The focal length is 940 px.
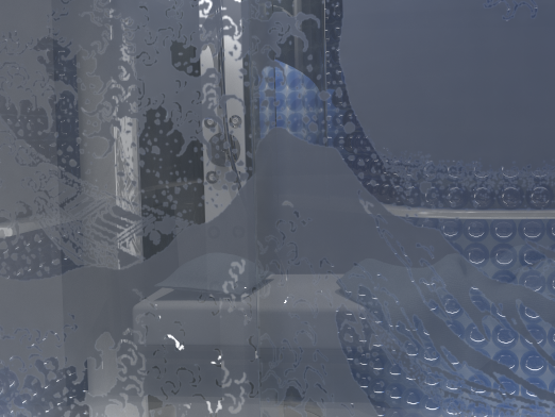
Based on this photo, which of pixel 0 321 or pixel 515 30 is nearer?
pixel 515 30

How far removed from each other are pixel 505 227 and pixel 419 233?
268mm

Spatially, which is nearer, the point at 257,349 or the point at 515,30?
the point at 515,30

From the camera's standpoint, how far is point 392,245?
3032mm

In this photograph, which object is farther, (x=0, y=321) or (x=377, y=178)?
(x=0, y=321)

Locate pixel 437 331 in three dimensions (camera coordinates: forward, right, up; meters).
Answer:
(3.04, 0.51, -0.39)

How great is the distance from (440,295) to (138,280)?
3.29 ft

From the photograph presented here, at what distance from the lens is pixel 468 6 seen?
2.94 meters

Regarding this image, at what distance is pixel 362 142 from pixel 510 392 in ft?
3.02

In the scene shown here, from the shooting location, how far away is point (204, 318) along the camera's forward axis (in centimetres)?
316

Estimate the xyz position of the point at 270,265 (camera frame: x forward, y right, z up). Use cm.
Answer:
(309, -2, -19)

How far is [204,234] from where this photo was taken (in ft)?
10.3

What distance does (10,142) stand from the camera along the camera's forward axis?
3.21 meters

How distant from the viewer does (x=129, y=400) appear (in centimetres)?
323

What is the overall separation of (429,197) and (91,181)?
3.69 ft

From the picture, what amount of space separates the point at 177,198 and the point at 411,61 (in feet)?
2.92

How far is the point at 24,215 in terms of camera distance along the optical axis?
10.6ft

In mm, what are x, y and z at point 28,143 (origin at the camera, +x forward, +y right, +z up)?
(3201, -852, 223)

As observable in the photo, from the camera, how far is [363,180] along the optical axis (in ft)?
9.93

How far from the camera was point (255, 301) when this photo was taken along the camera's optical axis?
3.14 m

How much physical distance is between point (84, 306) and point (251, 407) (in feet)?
2.17
